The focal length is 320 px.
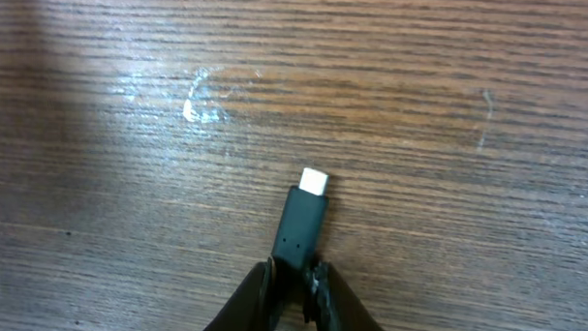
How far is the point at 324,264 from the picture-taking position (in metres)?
0.089

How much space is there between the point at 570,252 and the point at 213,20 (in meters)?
0.127

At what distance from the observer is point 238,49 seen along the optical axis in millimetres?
99

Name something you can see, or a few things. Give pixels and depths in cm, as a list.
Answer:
- charger (302, 220): 9.3 cm

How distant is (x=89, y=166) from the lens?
0.108 m

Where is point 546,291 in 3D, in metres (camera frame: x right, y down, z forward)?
(0.073, 0.037, 0.090)

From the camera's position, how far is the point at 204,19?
100mm

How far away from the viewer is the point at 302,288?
0.096m

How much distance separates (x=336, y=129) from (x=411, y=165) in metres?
0.025

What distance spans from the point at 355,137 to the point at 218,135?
43mm

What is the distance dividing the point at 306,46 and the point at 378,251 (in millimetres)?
66

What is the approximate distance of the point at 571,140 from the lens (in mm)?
87

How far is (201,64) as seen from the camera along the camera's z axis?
101 mm

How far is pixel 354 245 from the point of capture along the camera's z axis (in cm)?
9.7

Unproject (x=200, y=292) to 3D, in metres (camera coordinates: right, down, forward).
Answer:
(-0.031, 0.042, 0.104)
